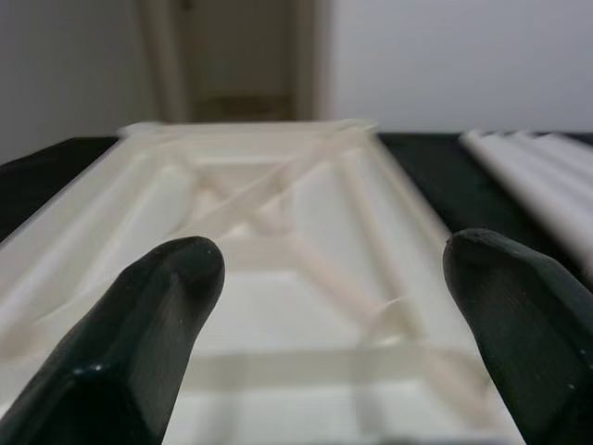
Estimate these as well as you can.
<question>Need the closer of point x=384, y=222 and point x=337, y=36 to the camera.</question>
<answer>The closer one is point x=384, y=222.</answer>
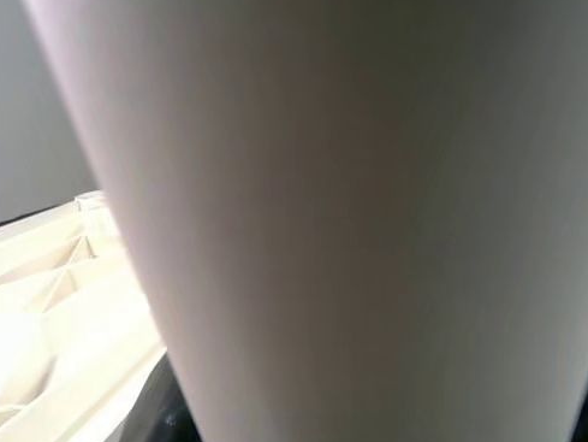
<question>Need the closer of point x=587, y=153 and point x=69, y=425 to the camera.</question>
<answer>The closer one is point x=587, y=153.</answer>
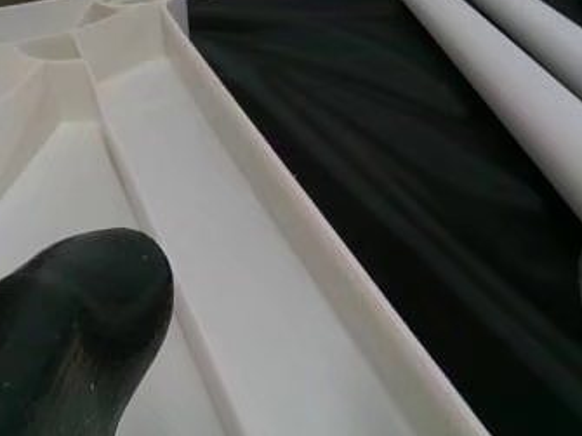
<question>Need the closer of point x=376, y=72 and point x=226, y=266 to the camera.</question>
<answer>The closer one is point x=226, y=266.</answer>
